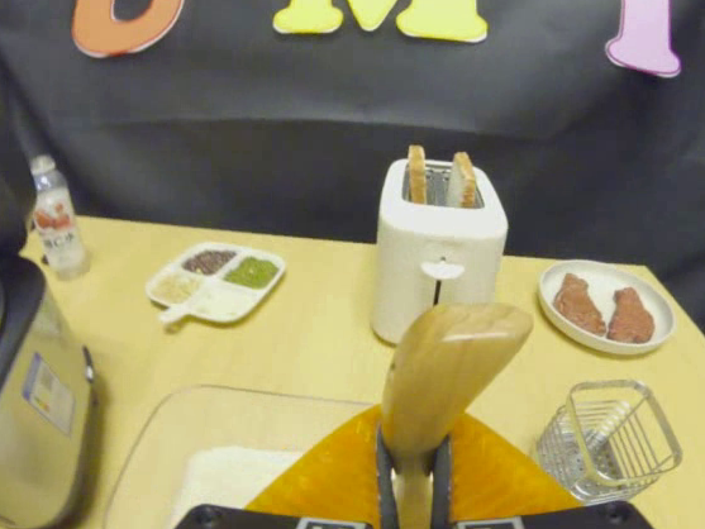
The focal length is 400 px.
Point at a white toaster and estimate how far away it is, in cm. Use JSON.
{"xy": [441, 243], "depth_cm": 34.6}
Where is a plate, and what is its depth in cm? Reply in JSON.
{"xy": [604, 277], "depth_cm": 54.5}
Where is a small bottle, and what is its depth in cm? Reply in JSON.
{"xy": [53, 205], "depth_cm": 37.8}
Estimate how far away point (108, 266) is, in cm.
47.9
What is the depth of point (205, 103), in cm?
58.9
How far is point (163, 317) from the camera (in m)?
0.391
